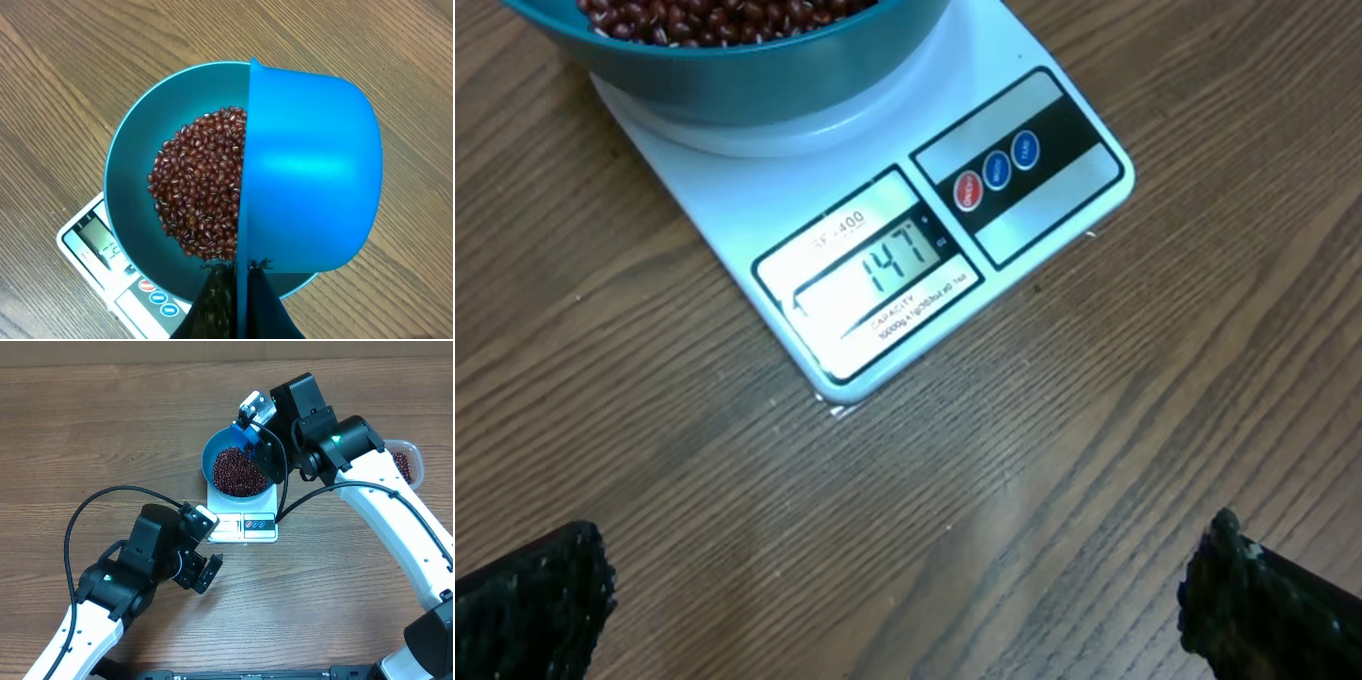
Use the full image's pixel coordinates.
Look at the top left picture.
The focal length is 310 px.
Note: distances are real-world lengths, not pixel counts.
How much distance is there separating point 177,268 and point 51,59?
9.82 inches

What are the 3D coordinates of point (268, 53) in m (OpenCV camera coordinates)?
(0.046, -0.126, 0.327)

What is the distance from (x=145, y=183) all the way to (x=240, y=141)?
0.083 meters

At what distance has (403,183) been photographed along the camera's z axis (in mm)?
310

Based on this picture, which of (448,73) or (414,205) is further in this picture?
(448,73)

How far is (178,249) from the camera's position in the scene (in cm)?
24.3

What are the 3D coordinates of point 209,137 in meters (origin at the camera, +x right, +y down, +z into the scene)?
(-0.014, -0.026, 0.253)

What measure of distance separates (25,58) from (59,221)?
0.552 feet

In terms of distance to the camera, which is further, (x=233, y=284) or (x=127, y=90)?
(x=127, y=90)

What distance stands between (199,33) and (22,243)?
26.9 cm

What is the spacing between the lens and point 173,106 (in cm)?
23.7

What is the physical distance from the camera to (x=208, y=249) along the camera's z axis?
0.244 metres

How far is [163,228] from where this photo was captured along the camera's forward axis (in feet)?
0.810

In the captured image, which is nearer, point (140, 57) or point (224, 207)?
point (224, 207)

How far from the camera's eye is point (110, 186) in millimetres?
203

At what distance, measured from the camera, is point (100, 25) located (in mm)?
326

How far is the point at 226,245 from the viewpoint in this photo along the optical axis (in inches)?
9.51
